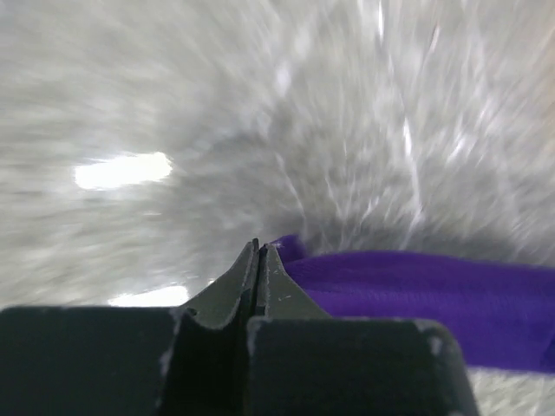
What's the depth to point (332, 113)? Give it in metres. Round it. The depth is 0.31 metres.
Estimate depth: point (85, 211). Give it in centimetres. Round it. The depth is 27 centimetres.
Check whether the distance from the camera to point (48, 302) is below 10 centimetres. no
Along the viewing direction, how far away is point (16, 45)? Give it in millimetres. Approximately 238 millimetres.
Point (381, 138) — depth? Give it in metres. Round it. That's 0.32 metres.
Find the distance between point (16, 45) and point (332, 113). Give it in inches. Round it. I'd say 10 inches.
